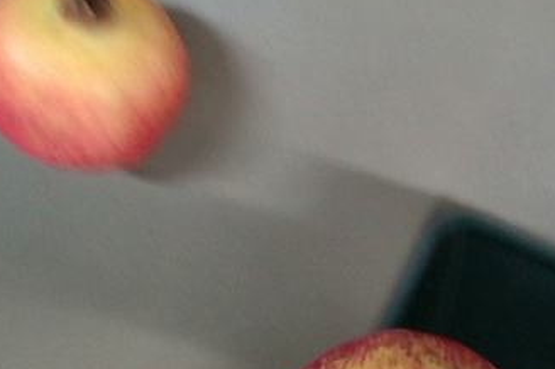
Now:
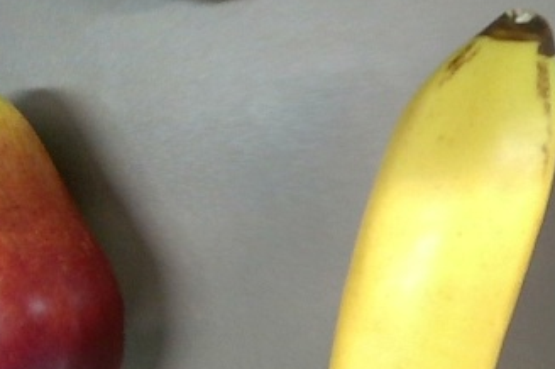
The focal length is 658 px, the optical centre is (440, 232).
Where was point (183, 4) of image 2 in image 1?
out of view
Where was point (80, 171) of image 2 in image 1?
out of view
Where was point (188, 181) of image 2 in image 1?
out of view
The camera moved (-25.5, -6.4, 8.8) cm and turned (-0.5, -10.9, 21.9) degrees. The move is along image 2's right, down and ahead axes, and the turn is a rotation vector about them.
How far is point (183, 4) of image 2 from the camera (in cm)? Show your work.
In image 1: out of view, so can't triangulate
Depth ≈ 22.5 cm
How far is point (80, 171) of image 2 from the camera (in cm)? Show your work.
In image 1: out of view, so can't triangulate
Depth ≈ 24.0 cm
